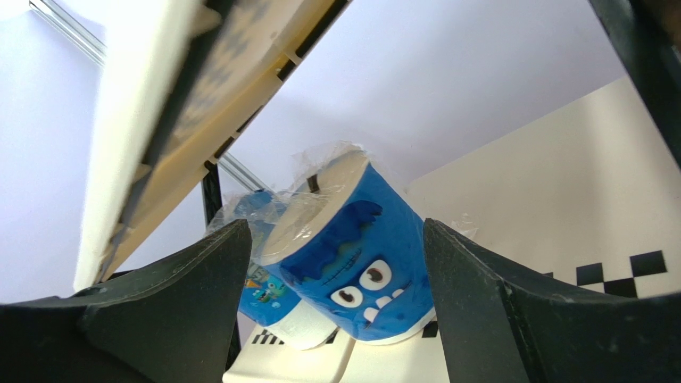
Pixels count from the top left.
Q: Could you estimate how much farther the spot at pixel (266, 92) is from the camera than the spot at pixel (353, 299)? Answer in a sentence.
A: Subtracting the depth of the spot at pixel (353, 299) from that of the spot at pixel (266, 92) gives 121 millimeters.
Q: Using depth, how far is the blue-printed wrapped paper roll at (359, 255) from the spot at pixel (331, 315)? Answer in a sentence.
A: The distance of the blue-printed wrapped paper roll at (359, 255) from the spot at pixel (331, 315) is about 62 millimeters.
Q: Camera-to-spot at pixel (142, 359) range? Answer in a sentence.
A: The distance between the lens and the spot at pixel (142, 359) is 70 millimeters.
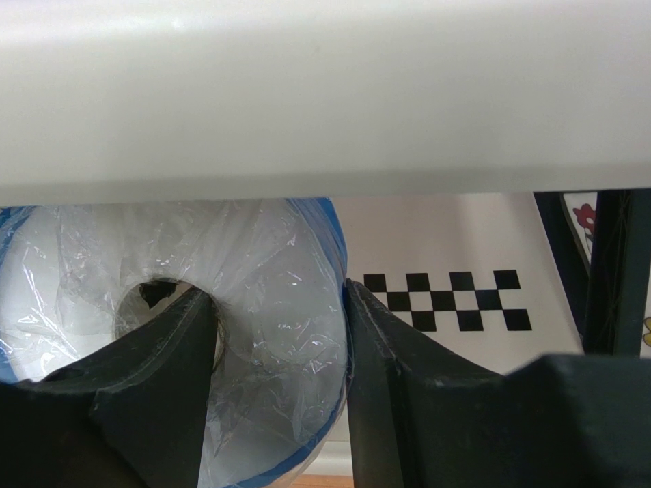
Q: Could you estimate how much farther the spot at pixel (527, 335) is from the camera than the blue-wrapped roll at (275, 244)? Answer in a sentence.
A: Subtracting the depth of the blue-wrapped roll at (275, 244) from that of the spot at pixel (527, 335) gives 121 millimeters.
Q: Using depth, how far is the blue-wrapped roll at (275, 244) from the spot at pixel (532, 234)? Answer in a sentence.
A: The distance of the blue-wrapped roll at (275, 244) from the spot at pixel (532, 234) is about 205 millimeters.
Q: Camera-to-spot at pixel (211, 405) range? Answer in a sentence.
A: The distance between the lens and the spot at pixel (211, 405) is 129 millimeters.
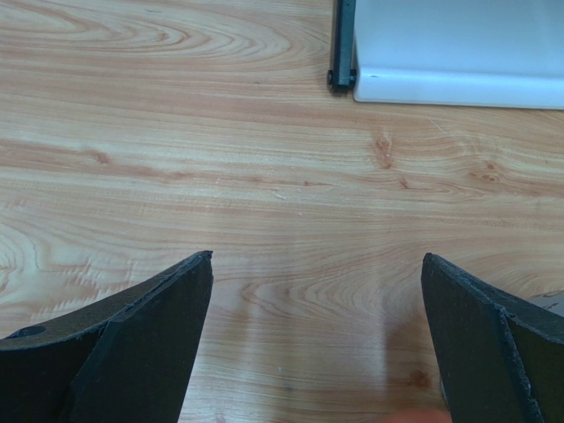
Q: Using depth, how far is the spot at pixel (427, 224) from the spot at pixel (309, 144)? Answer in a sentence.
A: The distance of the spot at pixel (427, 224) from the spot at pixel (309, 144) is about 110 millimeters.
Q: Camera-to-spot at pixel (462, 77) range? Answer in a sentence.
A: The distance between the lens and the spot at pixel (462, 77) is 292 millimeters.
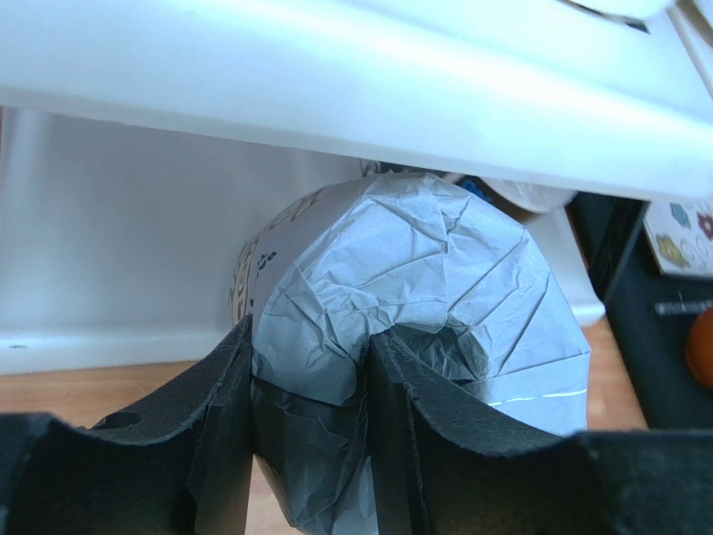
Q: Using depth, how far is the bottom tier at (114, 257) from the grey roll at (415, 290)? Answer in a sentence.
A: The distance of the bottom tier at (114, 257) from the grey roll at (415, 290) is about 188 millimeters.
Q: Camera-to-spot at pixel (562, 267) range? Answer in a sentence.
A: The distance between the lens and the spot at pixel (562, 267) is 449 millimeters.
